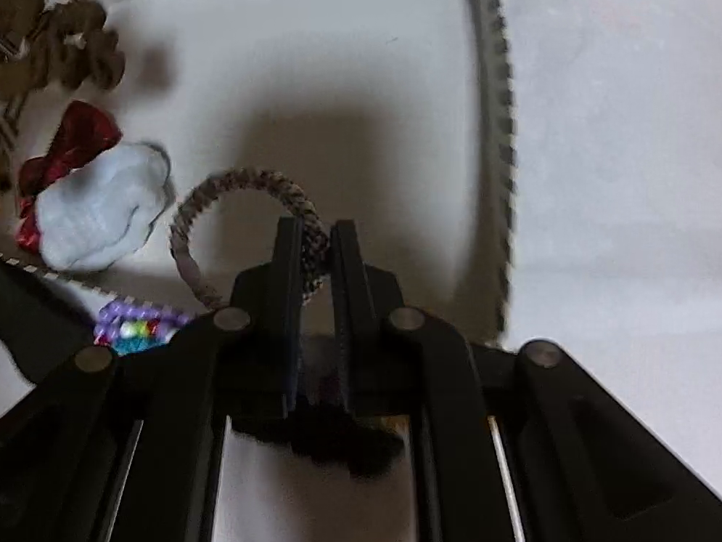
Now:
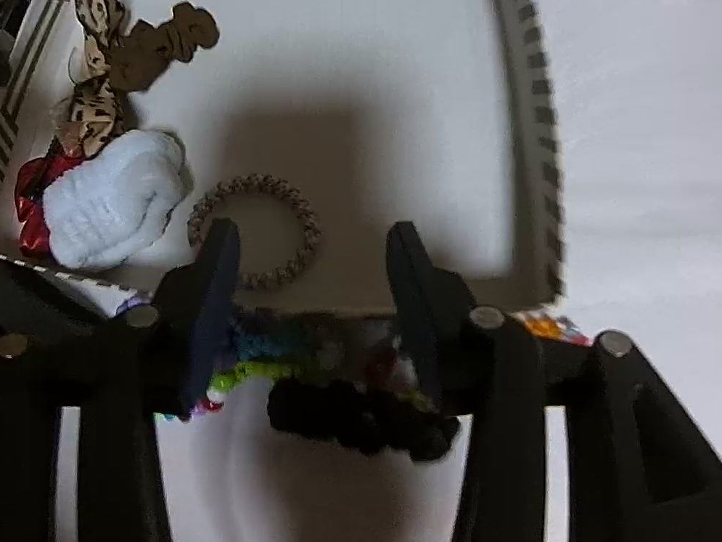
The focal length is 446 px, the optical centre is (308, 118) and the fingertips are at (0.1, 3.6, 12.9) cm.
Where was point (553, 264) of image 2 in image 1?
[500, 302]
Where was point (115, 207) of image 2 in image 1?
[101, 215]
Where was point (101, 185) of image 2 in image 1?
[90, 193]
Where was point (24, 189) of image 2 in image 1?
[24, 188]
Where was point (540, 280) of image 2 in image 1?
[490, 316]
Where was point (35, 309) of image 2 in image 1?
[29, 306]
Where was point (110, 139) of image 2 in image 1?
[102, 149]
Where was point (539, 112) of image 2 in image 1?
[502, 151]
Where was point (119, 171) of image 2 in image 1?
[107, 181]
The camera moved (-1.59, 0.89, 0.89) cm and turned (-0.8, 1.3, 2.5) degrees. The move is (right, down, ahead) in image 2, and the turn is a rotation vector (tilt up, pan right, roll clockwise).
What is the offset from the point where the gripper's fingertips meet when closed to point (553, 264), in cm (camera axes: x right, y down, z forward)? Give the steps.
Match in image 1: (500, 302)
Lens distortion: too large to triangulate
Estimated depth ~ 12.2 cm
Right of the camera ~ 7.9 cm
Down from the camera ~ 4.7 cm
From the fingertips = (right, down, depth) - fingertips = (7.9, 4.7, 12.2) - (0.1, 3.6, 12.9) = (7.8, 1.1, -0.7) cm
Between the fingers? no
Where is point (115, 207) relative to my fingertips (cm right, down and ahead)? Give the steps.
Match in image 1: (101, 215)
Lens distortion: too large to triangulate
Estimated depth ~ 19.8 cm
Right of the camera ~ -9.3 cm
Down from the camera ~ 4.3 cm
From the fingertips = (right, down, depth) - fingertips = (-9.3, 4.3, 19.8) - (0.1, 3.6, 12.9) = (-9.4, 0.7, 6.9) cm
Between the fingers? no
